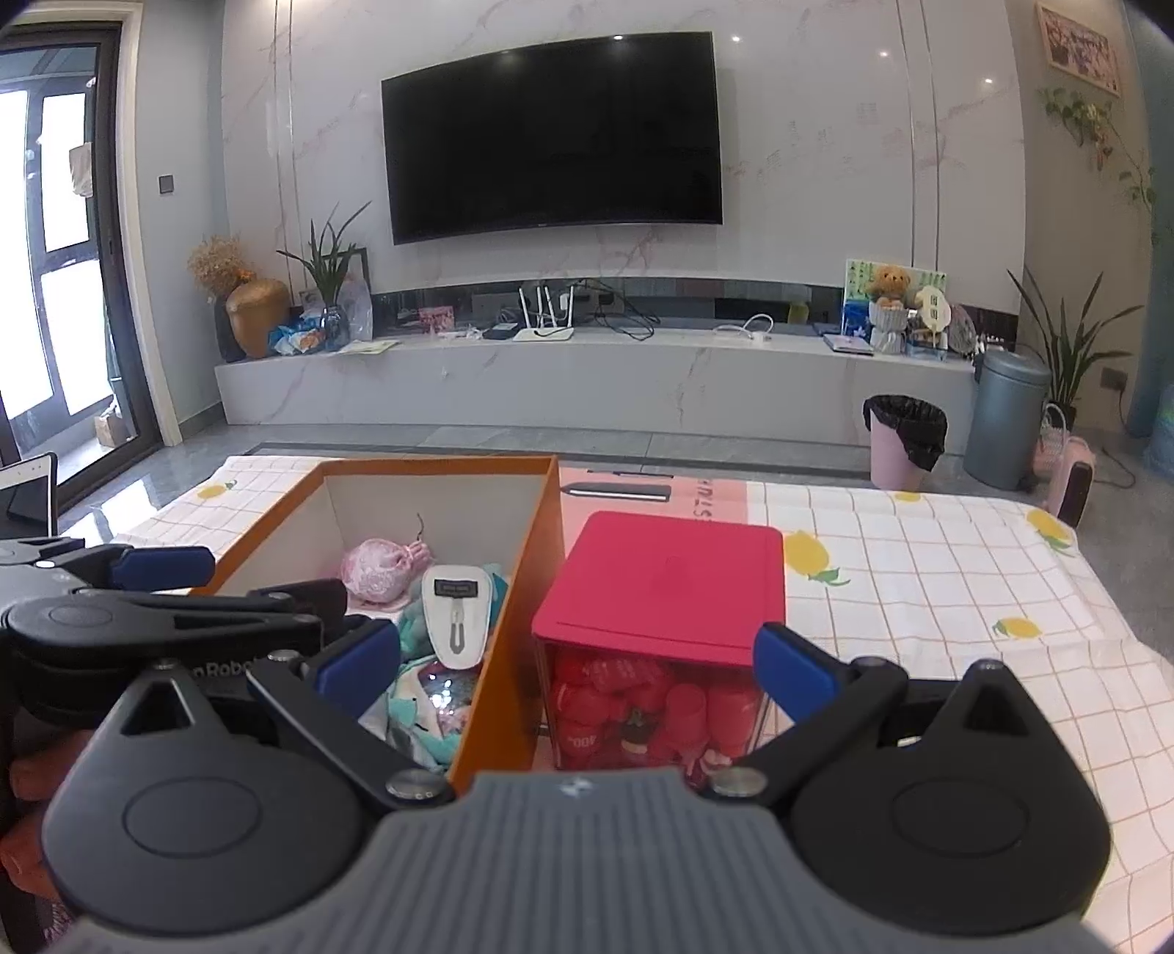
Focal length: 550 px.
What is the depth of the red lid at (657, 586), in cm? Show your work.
Real span ≈ 11.8 cm
Endpoints: (557, 576), (783, 600)
Span in pixels = √((783 − 557)² + (600 − 576)²) = 227 px
Distance from the camera = focal length × real span ÷ span in pixels = 550 × 11.8 ÷ 227 = 28.6 cm
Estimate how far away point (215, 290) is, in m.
2.01
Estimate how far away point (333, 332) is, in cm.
203.9
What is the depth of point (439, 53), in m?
1.55
